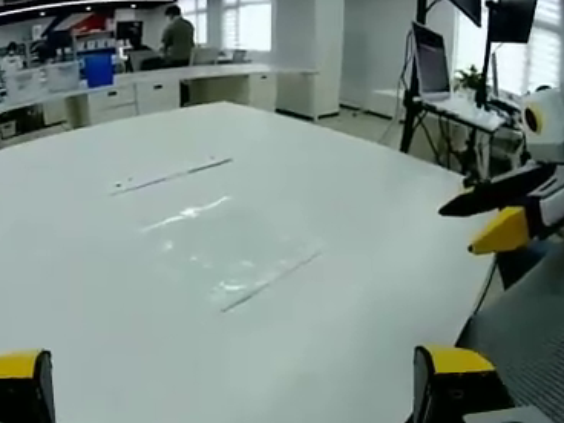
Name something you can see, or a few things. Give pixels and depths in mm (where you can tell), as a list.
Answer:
- resealable bag (221, 239): 454 mm
- mesh chair (550, 347)

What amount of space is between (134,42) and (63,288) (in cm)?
486.9

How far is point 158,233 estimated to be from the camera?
45.0 cm

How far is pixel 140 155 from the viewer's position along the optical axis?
28.79 inches

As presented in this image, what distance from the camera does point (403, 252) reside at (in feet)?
1.521

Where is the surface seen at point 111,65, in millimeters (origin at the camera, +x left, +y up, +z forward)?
(1252, 1114, 2015)

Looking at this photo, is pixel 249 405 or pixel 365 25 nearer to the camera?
pixel 249 405

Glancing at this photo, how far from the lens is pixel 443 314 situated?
1.146ft

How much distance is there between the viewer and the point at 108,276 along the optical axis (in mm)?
355

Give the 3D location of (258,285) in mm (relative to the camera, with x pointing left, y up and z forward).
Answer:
(27, -88, 377)

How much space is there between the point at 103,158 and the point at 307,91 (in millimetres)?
3750

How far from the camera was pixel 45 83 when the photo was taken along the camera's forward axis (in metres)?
1.788

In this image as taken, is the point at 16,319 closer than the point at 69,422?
No

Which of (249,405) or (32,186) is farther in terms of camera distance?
(32,186)

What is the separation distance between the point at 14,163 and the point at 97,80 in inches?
68.81

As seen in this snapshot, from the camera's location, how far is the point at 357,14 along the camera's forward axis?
4.314 m

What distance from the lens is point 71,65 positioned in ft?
6.185

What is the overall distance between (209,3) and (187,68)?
3.485m
